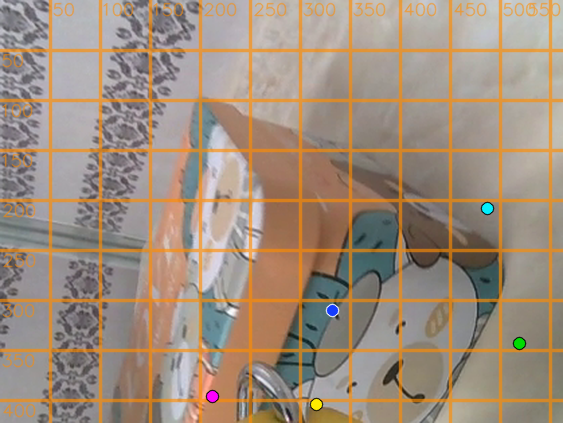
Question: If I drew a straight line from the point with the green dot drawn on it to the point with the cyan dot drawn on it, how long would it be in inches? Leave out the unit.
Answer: 1.6

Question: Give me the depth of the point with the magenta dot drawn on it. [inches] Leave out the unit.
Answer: 4.9

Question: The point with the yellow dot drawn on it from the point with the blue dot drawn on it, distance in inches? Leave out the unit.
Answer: 1.1

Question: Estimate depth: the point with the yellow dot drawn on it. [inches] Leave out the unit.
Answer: 5.3

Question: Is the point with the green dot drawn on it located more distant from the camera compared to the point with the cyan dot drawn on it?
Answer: no

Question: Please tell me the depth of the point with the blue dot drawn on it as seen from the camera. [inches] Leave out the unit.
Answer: 5.0

